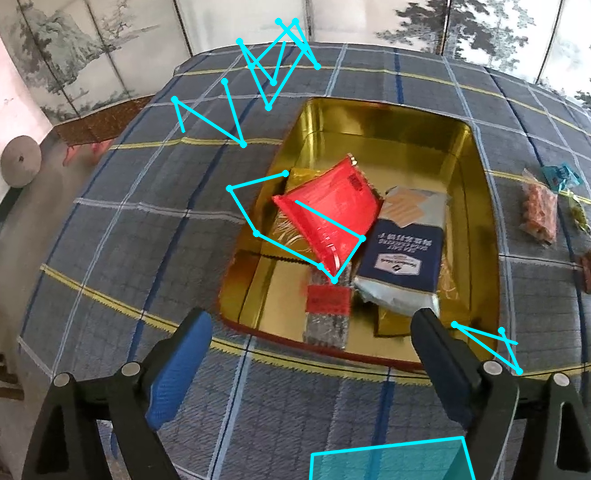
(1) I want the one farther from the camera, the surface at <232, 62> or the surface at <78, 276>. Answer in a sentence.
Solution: Checking the surface at <232, 62> against the surface at <78, 276>, the farther from the camera turns out to be the surface at <232, 62>.
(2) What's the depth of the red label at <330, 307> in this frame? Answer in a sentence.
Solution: The distance from the camera to the red label at <330, 307> comes out to 16.3 cm.
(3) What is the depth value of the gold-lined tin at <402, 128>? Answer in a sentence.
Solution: The distance between the lens and the gold-lined tin at <402, 128> is 26.3 cm.
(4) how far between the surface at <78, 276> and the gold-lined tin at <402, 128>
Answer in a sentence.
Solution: The straight-line distance between the surface at <78, 276> and the gold-lined tin at <402, 128> is 39.8 cm.
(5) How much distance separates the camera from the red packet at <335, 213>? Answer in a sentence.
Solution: In this image, the depth of the red packet at <335, 213> is roughly 18.7 cm.
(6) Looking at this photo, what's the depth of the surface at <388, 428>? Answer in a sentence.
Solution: The surface at <388, 428> is at a depth of 14.8 cm.
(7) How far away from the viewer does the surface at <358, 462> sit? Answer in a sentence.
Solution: The surface at <358, 462> sits 13.7 cm from the camera.
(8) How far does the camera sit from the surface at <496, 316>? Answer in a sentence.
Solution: Judging by eye, the surface at <496, 316> is 13.1 cm from the camera.
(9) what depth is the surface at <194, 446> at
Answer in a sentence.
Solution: The surface at <194, 446> appears at a camera distance of 15.1 cm.
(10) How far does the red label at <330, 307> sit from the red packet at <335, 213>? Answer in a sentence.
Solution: The vector from the red packet at <335, 213> to the red label at <330, 307> has a length of 6.4 cm.
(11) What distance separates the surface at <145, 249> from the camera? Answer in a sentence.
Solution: Relative to the camera, the surface at <145, 249> sits at a depth of 24.7 cm.
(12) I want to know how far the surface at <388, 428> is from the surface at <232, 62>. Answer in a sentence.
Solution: The direct distance between the surface at <388, 428> and the surface at <232, 62> works out to 60.5 cm.
